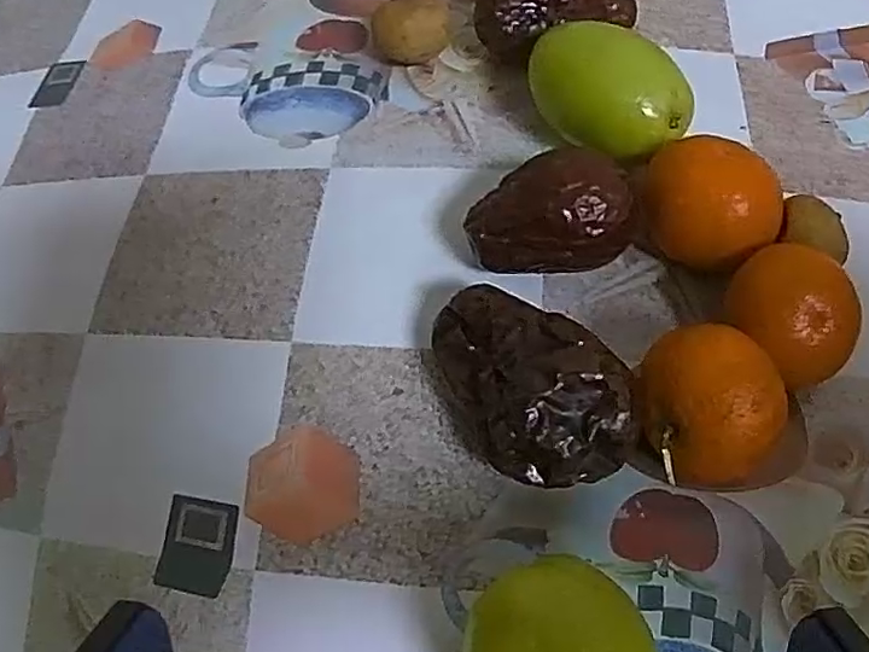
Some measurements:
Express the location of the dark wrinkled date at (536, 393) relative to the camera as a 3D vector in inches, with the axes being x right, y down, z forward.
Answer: (0.5, 0.0, 6.0)
